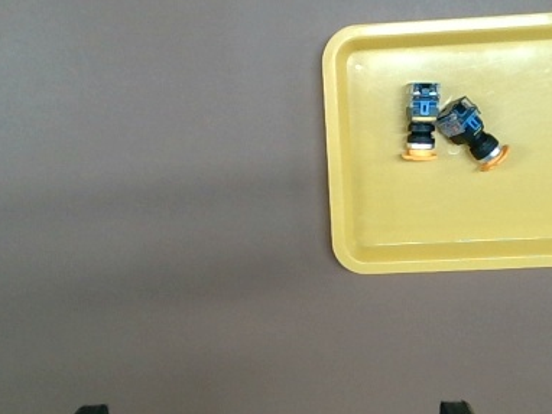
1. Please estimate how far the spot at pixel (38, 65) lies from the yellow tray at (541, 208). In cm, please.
57.9
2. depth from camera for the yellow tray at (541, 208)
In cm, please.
59.9
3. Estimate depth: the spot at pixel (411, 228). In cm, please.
62.3
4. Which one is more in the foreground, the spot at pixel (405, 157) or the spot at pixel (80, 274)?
spot at pixel (405, 157)
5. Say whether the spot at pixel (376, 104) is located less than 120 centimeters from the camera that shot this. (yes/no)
yes
